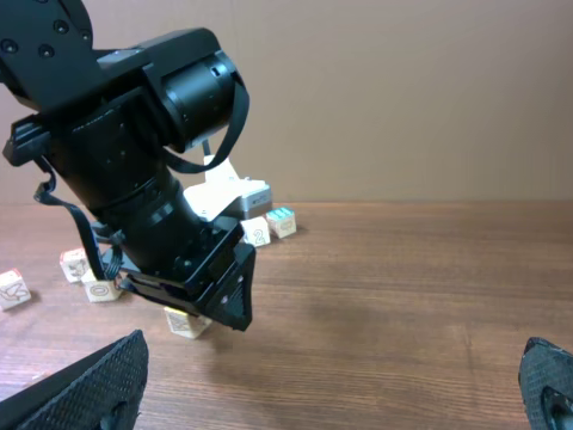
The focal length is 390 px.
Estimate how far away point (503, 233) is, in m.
0.520
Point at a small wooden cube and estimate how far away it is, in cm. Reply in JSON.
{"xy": [103, 292], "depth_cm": 42.4}
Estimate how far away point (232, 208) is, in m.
0.306
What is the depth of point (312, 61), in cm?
55.9
